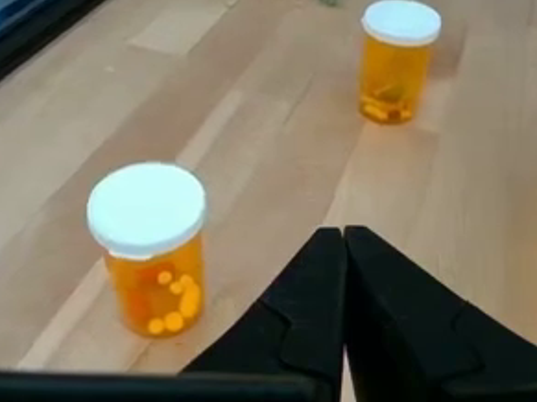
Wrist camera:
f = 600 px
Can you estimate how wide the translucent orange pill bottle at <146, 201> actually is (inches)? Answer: About 1.5 in.
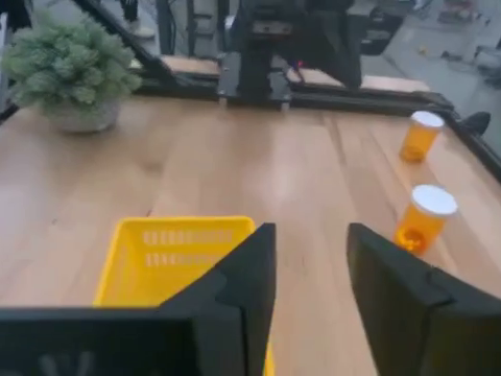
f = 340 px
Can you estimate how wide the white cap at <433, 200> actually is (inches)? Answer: About 1.8 in.
